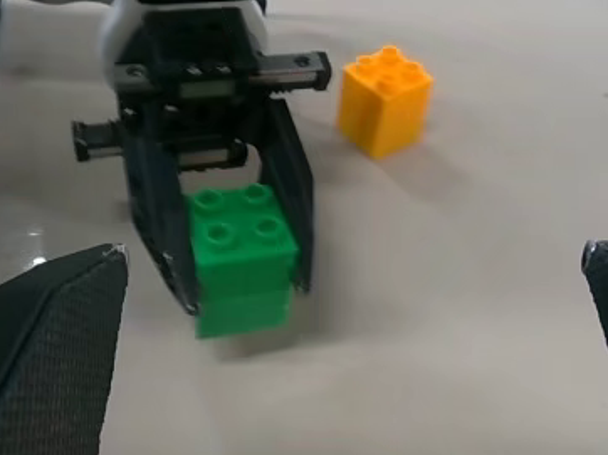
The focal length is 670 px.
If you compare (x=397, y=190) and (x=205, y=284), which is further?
(x=397, y=190)

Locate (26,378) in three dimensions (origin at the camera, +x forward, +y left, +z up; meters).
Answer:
(0.066, 0.028, -0.015)

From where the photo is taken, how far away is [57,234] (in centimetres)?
27.0

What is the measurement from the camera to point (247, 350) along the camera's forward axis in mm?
239

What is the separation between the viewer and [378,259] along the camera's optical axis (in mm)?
270

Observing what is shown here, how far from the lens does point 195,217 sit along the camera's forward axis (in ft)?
0.678

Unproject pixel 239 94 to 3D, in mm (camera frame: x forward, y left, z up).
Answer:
(224, 22, 45)

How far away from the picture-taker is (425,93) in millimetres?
302

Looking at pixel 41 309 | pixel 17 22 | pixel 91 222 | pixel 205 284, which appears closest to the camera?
pixel 41 309

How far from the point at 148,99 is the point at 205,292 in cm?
6.9

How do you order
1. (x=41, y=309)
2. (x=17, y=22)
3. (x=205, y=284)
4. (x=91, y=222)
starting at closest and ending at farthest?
(x=41, y=309) < (x=205, y=284) < (x=91, y=222) < (x=17, y=22)

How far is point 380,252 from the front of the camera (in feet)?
0.897

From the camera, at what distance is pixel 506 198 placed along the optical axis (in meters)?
0.300

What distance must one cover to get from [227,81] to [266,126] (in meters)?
0.027

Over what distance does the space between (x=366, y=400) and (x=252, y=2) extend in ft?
0.468

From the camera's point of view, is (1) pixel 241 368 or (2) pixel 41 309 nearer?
(2) pixel 41 309

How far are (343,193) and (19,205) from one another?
139 millimetres

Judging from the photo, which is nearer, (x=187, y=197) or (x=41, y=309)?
(x=41, y=309)

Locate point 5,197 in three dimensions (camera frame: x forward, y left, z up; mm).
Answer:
(281, 128, 13)

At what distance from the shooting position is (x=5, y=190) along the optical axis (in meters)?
0.283

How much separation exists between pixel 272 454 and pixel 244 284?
0.056m

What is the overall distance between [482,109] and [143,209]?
0.667ft

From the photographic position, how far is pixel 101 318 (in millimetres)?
89
